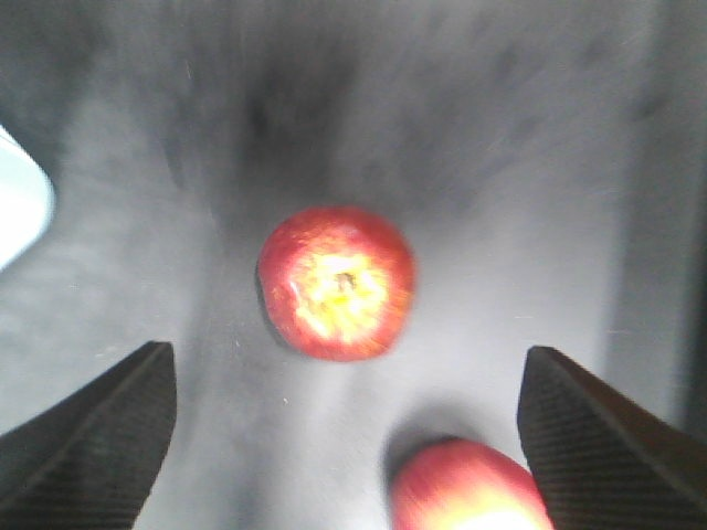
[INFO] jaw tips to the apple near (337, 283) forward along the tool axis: 102 mm
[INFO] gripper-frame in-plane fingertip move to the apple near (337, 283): Left by 7 mm and down by 24 mm
